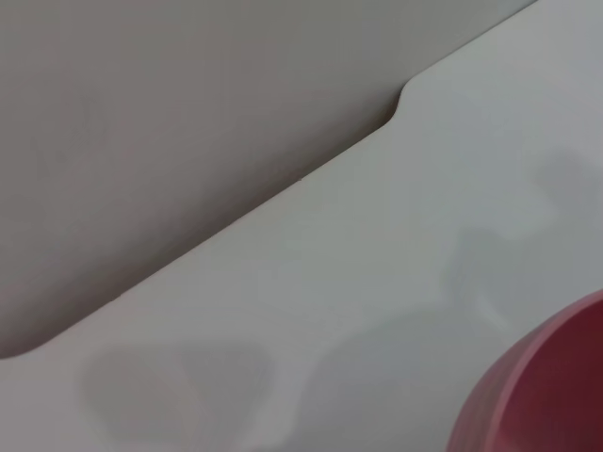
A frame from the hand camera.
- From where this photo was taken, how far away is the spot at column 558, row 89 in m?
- around 0.484 meters
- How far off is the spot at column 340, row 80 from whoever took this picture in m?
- around 0.416 meters
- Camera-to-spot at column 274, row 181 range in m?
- around 0.446 meters
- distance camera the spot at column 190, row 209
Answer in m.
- around 0.394 meters
